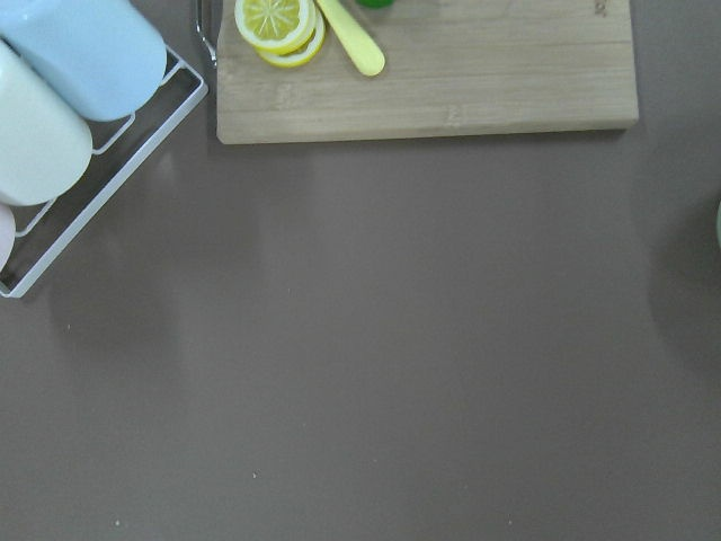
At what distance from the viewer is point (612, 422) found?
15.72 inches

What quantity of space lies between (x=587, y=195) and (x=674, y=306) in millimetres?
109

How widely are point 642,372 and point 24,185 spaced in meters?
0.449

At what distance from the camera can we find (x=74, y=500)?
0.400m

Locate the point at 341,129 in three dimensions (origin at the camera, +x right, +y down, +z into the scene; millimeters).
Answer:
(-15, -113, 411)

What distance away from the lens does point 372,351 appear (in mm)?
408

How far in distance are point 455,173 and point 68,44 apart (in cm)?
27.7

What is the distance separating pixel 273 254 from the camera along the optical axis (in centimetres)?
41.7

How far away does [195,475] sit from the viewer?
401mm

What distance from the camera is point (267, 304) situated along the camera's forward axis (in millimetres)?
413

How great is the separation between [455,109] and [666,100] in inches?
6.88

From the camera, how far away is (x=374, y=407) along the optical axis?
403 millimetres

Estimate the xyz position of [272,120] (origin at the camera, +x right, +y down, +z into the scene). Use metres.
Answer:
(-0.070, -0.121, 0.413)

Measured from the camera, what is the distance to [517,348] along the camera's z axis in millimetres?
406

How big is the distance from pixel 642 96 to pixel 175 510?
493mm

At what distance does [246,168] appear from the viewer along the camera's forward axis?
42.5cm

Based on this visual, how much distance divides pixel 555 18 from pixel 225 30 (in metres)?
0.263

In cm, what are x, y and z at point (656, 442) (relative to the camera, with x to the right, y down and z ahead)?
(22.4, 12.8, 39.7)
